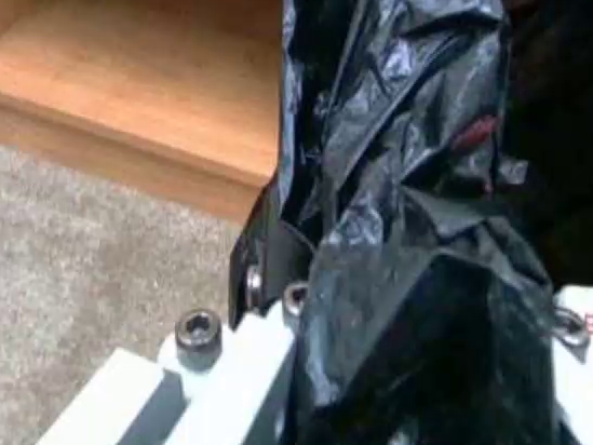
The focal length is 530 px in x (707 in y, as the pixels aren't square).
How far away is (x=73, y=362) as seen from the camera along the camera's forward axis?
0.454 m

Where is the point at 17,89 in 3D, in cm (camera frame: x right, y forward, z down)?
(-29.0, 53.7, -10.4)

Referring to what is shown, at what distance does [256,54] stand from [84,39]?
7.90 inches

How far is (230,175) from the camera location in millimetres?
529

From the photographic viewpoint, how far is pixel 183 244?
0.543 m

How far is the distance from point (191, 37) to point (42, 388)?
34.8 cm

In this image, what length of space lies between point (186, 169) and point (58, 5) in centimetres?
25.1

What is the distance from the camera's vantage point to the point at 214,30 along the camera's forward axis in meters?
0.651

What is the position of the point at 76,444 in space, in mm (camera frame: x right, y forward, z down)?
(-28, 68, 21)

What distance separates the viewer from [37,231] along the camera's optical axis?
523mm

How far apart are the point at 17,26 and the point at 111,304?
290 mm

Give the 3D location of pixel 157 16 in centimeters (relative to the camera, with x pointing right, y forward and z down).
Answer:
(-17.6, 65.1, -19.5)

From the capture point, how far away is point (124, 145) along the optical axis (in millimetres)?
545

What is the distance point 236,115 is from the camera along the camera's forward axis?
0.564 m

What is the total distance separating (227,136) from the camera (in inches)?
21.43

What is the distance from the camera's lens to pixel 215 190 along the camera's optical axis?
0.551 m
